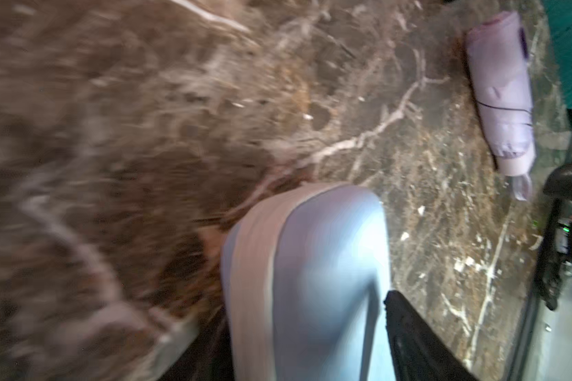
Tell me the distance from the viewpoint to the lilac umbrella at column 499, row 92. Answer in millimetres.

Approx. 229 millimetres

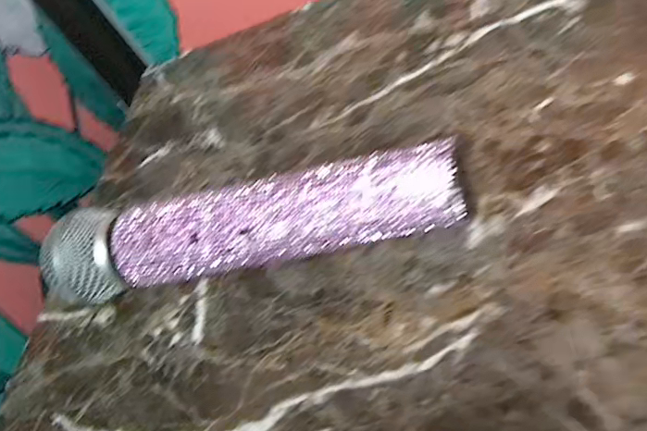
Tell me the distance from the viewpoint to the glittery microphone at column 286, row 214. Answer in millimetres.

Approx. 286 millimetres

